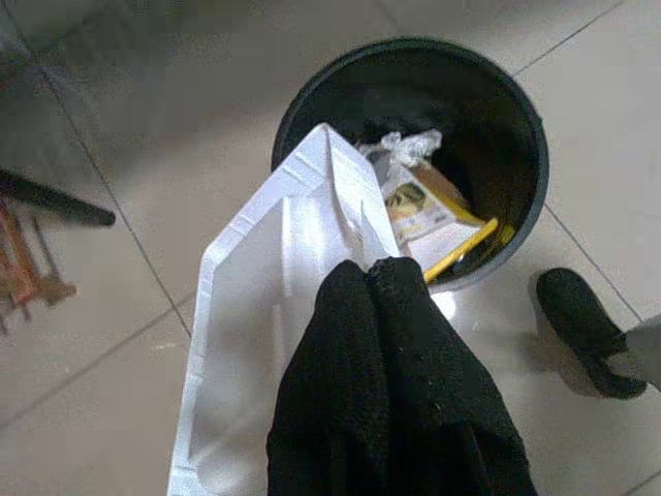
Point <498, 319> — depth?
A. 60.9 centimetres
B. 110.8 centimetres
A
The bin located at <412, 155> — depth?
A. 208.6 centimetres
B. 133.8 centimetres
C. 85.9 centimetres
D. 55.1 centimetres
D
Point <532, 316> — depth?
A. 29.3 centimetres
B. 60.5 centimetres
C. 124.9 centimetres
B
Point <357, 200> — depth?
A. 8.9 centimetres
B. 15.2 centimetres
B
Point <109, 234> — depth?
A. 69.9 centimetres
B. 35.1 centimetres
A
Point <556, 34> — depth?
A. 388.4 centimetres
B. 119.7 centimetres
C. 215.6 centimetres
D. 66.4 centimetres
D
Quick check: how far is point <284, 147> from point <556, 34>?
A. 53.0 centimetres
B. 26.1 centimetres
A
